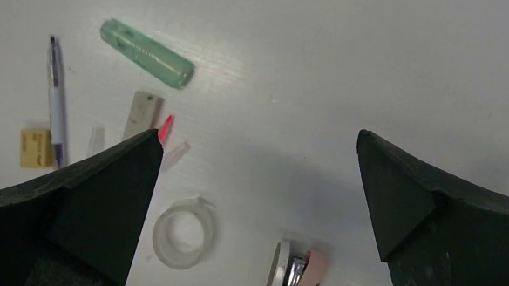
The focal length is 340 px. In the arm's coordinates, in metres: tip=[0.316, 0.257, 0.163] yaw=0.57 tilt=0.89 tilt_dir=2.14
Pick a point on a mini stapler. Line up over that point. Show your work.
Mini stapler: pixel (295, 277)
Where the gripper would land: (265, 120)
Gap right in the image ≈ 0.025 m
Gap up in the image ≈ -0.129 m
Image right, in the arm's axes = (cos(yaw), sin(yaw)) = (cos(0.57), sin(0.57)) = (0.842, 0.540)
Image up, in the arm's axes = (-sin(yaw), cos(yaw)) = (-0.540, 0.842)
Move = gap right · image right + gap up · image up = 0.025 · (0.842, 0.540) + (-0.129) · (-0.540, 0.842) = (0.091, -0.095) m
Goal = tip + move = (0.316, 0.257) + (0.091, -0.095) = (0.407, 0.162) m
Distance to move = √(0.091² + (-0.095)²) = 0.132 m
Lined up before the move (within 0.02 m)? 0.132 ≥ 0.02, so no
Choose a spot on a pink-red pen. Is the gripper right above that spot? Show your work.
Pink-red pen: pixel (166, 130)
Where the gripper would land: (265, 120)
Gap right in the image ≈ -0.086 m
Gap up in the image ≈ -0.009 m
Image right, in the arm's axes = (cos(yaw), sin(yaw)) = (cos(0.57), sin(0.57)) = (0.842, 0.540)
Image up, in the arm's axes = (-sin(yaw), cos(yaw)) = (-0.540, 0.842)
Move = gap right · image right + gap up · image up = -0.086 · (0.842, 0.540) + (-0.009) · (-0.540, 0.842) = (-0.068, -0.054) m
Goal = tip + move = (0.316, 0.257) + (-0.068, -0.054) = (0.248, 0.203) m
Distance to move = √((-0.068)² + (-0.054)²) = 0.087 m
Lined up (within 0.02 m)? 0.087 ≥ 0.02, so no
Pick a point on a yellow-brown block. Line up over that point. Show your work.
Yellow-brown block: pixel (36, 148)
Where the gripper would land: (265, 120)
Gap right in the image ≈ -0.194 m
Gap up in the image ≈ -0.024 m
Image right, in the arm's axes = (cos(yaw), sin(yaw)) = (cos(0.57), sin(0.57)) = (0.842, 0.540)
Image up, in the arm's axes = (-sin(yaw), cos(yaw)) = (-0.540, 0.842)
Move = gap right · image right + gap up · image up = -0.194 · (0.842, 0.540) + (-0.024) · (-0.540, 0.842) = (-0.150, -0.125) m
Goal = tip + move = (0.316, 0.257) + (-0.150, -0.125) = (0.166, 0.132) m
Distance to move = √((-0.150)² + (-0.125)²) = 0.195 m
Lined up before the move (within 0.02 m)? 0.195 ≥ 0.02, so no
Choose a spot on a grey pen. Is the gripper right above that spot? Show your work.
Grey pen: pixel (56, 109)
Where the gripper would land: (265, 120)
Gap right in the image ≈ -0.181 m
Gap up in the image ≈ 0.008 m
Image right, in the arm's axes = (cos(yaw), sin(yaw)) = (cos(0.57), sin(0.57)) = (0.842, 0.540)
Image up, in the arm's axes = (-sin(yaw), cos(yaw)) = (-0.540, 0.842)
Move = gap right · image right + gap up · image up = -0.181 · (0.842, 0.540) + 0.008 · (-0.540, 0.842) = (-0.157, -0.091) m
Goal = tip + move = (0.316, 0.257) + (-0.157, -0.091) = (0.159, 0.166) m
Distance to move = √((-0.157)² + (-0.091)²) = 0.181 m
Lined up (within 0.02 m)? 0.181 ≥ 0.02, so no
